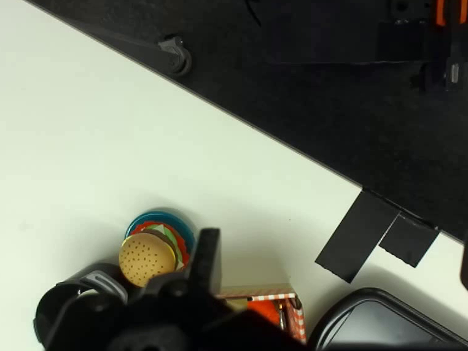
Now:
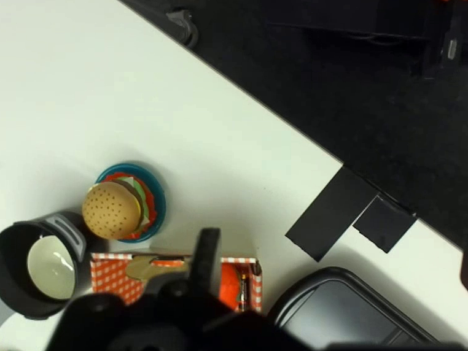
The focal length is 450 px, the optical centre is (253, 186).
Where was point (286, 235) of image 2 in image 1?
[316, 261]
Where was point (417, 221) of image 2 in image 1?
[440, 234]
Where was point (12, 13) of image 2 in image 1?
[26, 82]
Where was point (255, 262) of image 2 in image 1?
[294, 296]
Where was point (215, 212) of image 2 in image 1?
[245, 248]
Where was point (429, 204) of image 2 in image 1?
[438, 196]
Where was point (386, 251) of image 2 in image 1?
[413, 265]
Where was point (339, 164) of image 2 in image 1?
[358, 188]
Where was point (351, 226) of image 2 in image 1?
[377, 246]
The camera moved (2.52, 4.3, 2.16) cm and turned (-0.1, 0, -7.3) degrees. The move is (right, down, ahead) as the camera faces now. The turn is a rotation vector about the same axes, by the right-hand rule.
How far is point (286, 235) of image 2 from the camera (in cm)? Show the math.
In image 1: (316, 261)
Lens distortion: small
Without the rotation = (316, 261) rotated by (0.1, 0, 7.3) degrees = (306, 268)
Parallax in y = 268 − 235 = 33 px
Pixels from centre = 268 − 186 = 82 px
Depth = (focal length × move down − pixels from centre × move ahead) ÷ parallax = (450 × 4.3 − 82 × 2.16) ÷ 33 = (1935 − 177.12) ÷ 33 = 1757.88 ÷ 33 = 53.3 cm
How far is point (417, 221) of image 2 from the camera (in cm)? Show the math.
In image 1: (440, 234)
Lens distortion: small
Without the rotation = (440, 234) rotated by (0.1, 0, 7.3) degrees = (432, 257)
Parallax in y = 257 − 221 = 36 px
Pixels from centre = 257 − 186 = 71 px
Depth = (focal length × move down − pixels from centre × move ahead) ÷ parallax = (450 × 4.3 − 71 × 2.16) ÷ 36 = (1935 − 153.36) ÷ 36 = 1781.64 ÷ 36 = 49.5 cm
